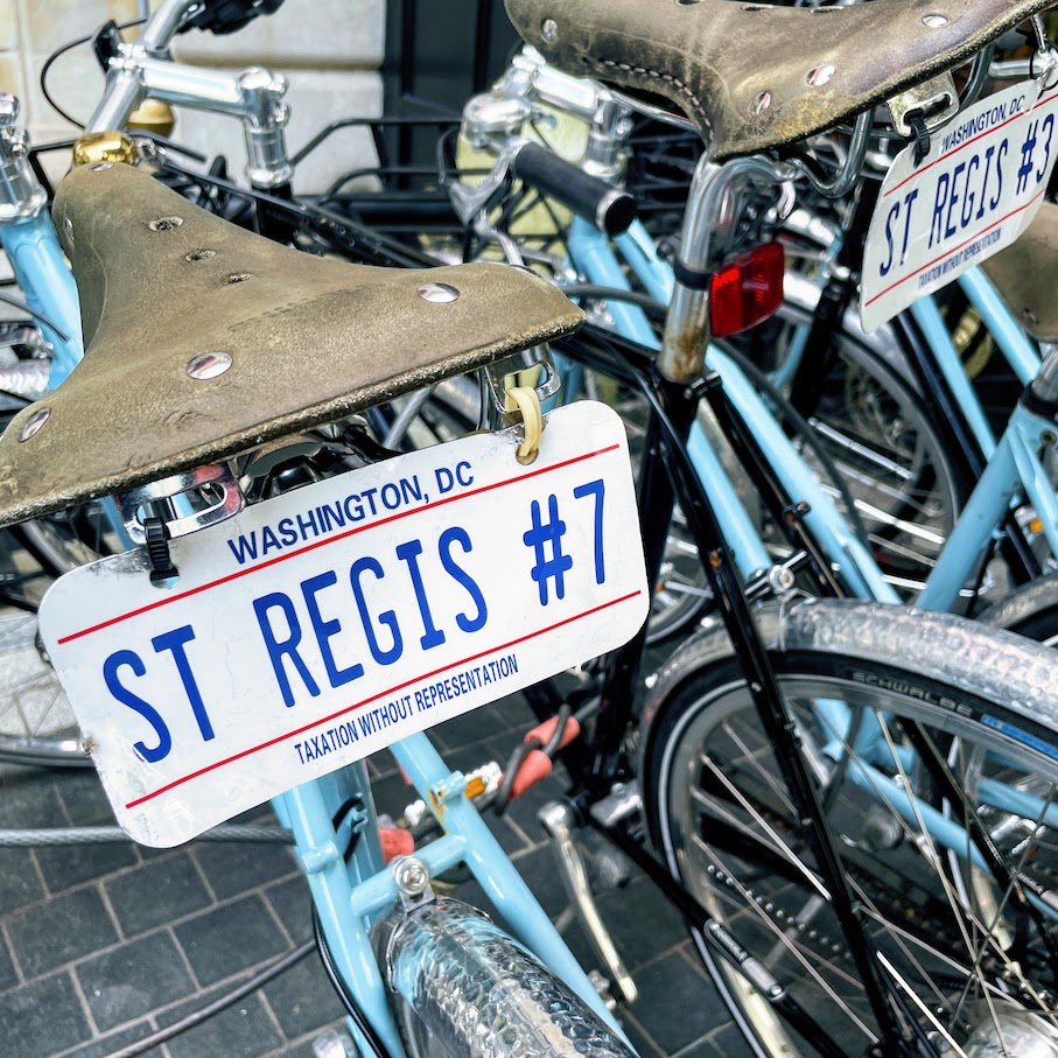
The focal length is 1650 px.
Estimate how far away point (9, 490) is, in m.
0.57
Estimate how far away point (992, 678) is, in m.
0.77
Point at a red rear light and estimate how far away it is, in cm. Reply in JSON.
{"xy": [747, 291], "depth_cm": 83.1}
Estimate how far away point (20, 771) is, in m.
1.17
